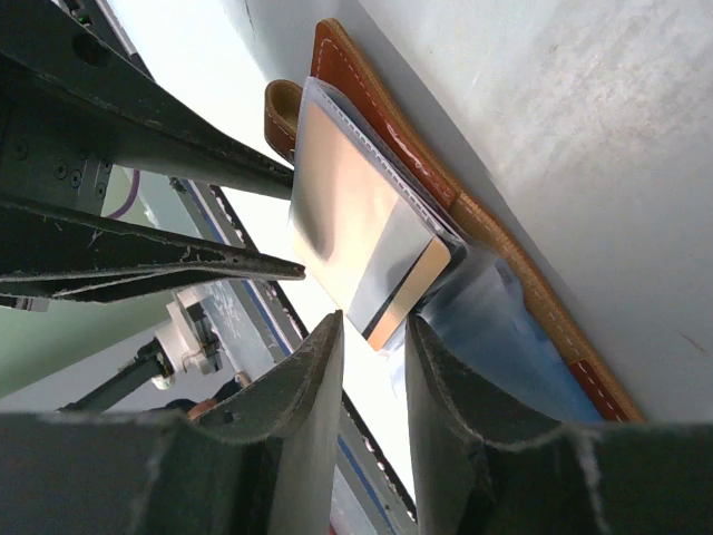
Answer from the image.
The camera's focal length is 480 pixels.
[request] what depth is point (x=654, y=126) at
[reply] About 69 millimetres.
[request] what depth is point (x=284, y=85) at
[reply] About 151 millimetres.
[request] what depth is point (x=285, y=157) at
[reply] About 164 millimetres.
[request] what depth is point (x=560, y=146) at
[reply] About 84 millimetres.
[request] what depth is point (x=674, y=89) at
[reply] About 64 millimetres.
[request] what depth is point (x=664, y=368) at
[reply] About 86 millimetres.
